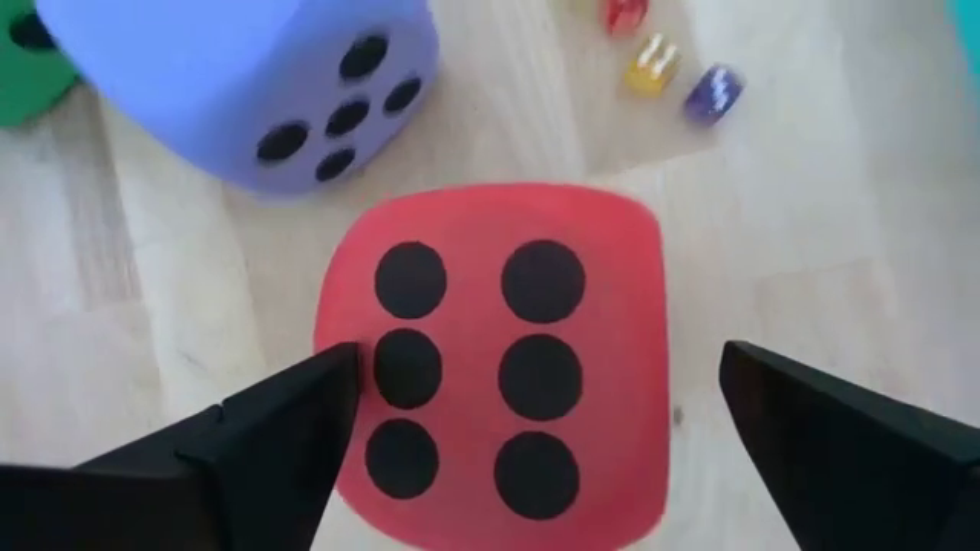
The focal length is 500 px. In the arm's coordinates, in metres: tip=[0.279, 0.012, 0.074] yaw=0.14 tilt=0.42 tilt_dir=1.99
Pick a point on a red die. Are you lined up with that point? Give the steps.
Red die: at (498, 368)
Going straight down, the gripper lands at: (540, 363)
Gap right in the picture ≈ -0.008 m
Gap up in the picture ≈ -0.001 m
Picture right, in the arm's axes = (cos(yaw), sin(yaw)) = (cos(0.14), sin(0.14)) = (0.990, 0.140)
Picture up, in the arm's axes = (-sin(yaw), cos(yaw)) = (-0.140, 0.990)
Move = gap right × picture right + gap up × picture up = -0.008 × (0.990, 0.140) + (-0.001) × (-0.140, 0.990) = (-0.008, -0.002) m
Target = tip + move = (0.279, 0.012) + (-0.008, -0.002) = (0.271, 0.010) m
Distance to move = √((-0.008)² + (-0.002)²) = 0.008 m
Lined up (within 0.02 m)? 0.008 < 0.02, so yes
